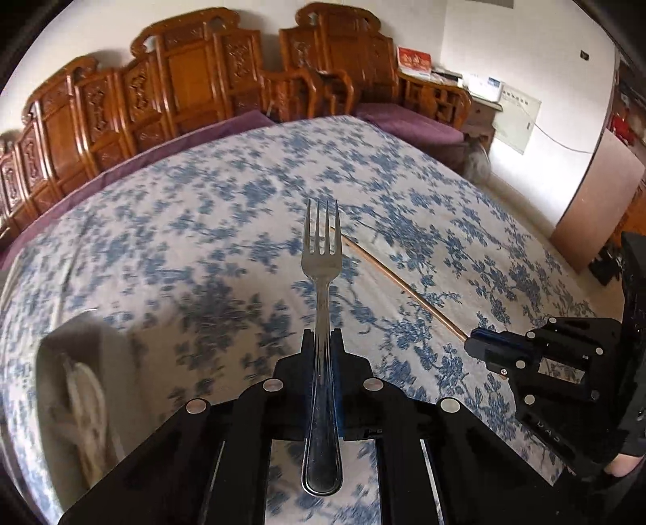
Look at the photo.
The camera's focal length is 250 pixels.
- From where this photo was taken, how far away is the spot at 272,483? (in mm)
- Approximately 126mm
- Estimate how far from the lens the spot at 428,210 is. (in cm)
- Approximately 31.7cm
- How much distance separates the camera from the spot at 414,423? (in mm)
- Approximately 60mm
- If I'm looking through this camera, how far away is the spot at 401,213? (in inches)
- Approximately 12.2in
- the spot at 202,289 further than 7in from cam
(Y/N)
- Y
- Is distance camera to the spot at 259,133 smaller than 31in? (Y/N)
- Y
